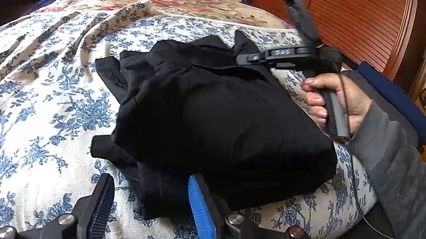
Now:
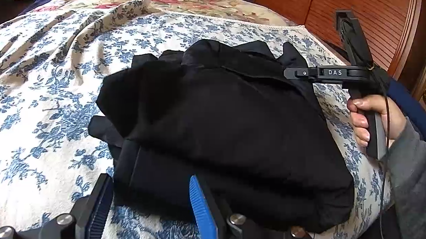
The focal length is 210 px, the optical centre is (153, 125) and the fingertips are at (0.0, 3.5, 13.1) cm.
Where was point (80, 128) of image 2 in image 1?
[94, 120]
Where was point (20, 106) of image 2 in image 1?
[34, 100]
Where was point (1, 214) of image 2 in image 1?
[22, 196]
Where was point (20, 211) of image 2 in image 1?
[41, 193]
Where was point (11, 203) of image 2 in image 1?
[32, 186]
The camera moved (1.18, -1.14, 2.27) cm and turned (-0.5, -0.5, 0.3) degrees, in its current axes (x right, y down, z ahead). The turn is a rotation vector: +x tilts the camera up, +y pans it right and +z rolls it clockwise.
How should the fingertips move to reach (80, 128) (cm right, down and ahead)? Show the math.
Match in image 1: (94, 120)
Lens distortion: too large to triangulate
Depth: about 21.4 cm
Right of the camera: about -7.8 cm
Down from the camera: about 0.3 cm
From the fingertips = (right, down, depth) - fingertips = (-7.8, 0.3, 21.4) - (0.0, 3.5, 13.1) = (-7.8, -3.2, 8.3) cm
If I closed now, would that point be between the fingertips? no
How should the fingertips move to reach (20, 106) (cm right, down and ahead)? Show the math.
Match in image 1: (34, 100)
Lens distortion: too large to triangulate
Depth: about 23.8 cm
Right of the camera: about -17.6 cm
Down from the camera: about -2.6 cm
From the fingertips = (right, down, depth) - fingertips = (-17.6, -2.6, 23.8) - (0.0, 3.5, 13.1) = (-17.6, -6.1, 10.7) cm
If I closed now, would that point be between the fingertips? no
